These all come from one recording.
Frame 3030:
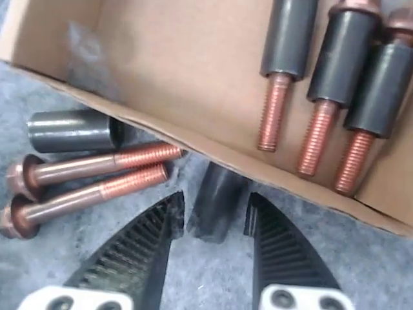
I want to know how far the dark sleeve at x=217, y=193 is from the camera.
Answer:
Around 134 mm
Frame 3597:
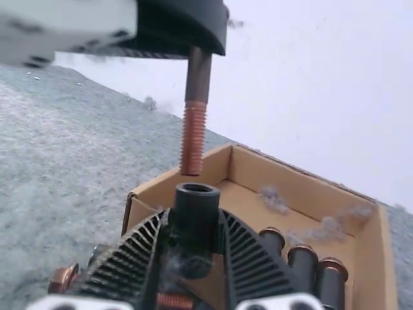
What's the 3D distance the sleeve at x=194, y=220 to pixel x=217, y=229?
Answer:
Around 11 mm
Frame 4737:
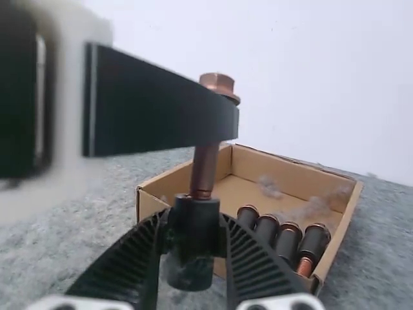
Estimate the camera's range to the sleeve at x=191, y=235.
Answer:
Around 116 mm
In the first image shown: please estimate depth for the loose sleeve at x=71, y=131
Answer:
Around 131 mm
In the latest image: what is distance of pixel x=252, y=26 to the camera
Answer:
Around 405 mm
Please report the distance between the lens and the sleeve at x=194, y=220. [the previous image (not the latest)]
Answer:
Around 112 mm
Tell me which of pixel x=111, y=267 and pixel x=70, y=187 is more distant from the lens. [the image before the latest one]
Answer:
Pixel x=70, y=187
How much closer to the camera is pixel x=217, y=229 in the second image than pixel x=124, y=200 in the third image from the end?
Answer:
29 mm
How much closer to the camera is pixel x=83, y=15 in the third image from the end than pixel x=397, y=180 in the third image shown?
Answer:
267 mm
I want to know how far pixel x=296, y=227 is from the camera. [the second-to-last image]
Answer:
Around 273 mm
